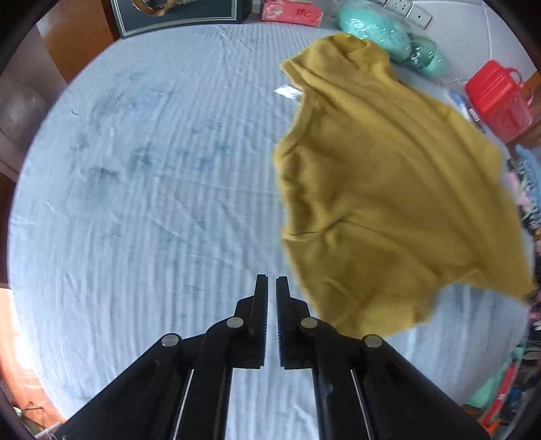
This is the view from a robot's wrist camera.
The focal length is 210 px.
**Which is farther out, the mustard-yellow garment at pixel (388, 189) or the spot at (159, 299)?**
I'd go with the mustard-yellow garment at pixel (388, 189).

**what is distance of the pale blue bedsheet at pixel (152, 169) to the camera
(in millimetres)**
176 mm.

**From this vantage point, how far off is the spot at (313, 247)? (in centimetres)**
16.3 cm or so.

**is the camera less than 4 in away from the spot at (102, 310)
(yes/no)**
No.

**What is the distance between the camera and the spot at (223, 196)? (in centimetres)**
I'd say 17.8 cm.

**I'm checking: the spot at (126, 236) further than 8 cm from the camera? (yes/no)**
Yes.

